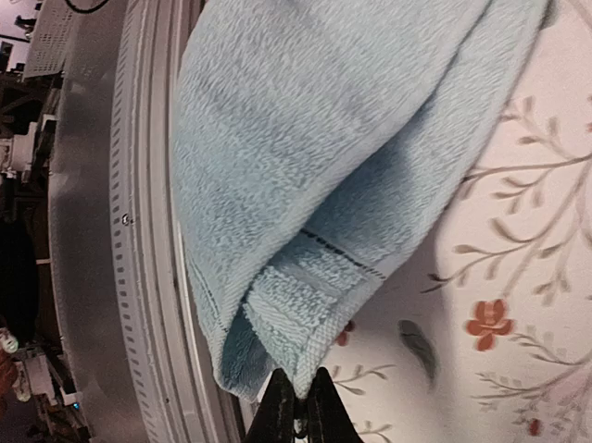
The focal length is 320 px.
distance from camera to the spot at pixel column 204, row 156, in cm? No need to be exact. ~12 cm
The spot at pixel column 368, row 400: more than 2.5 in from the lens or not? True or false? true
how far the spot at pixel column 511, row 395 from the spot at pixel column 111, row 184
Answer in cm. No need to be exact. ~33 cm
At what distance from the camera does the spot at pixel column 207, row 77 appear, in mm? ~125 mm
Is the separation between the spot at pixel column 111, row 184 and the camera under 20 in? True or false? true
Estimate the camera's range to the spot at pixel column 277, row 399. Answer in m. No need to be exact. ~0.07 m
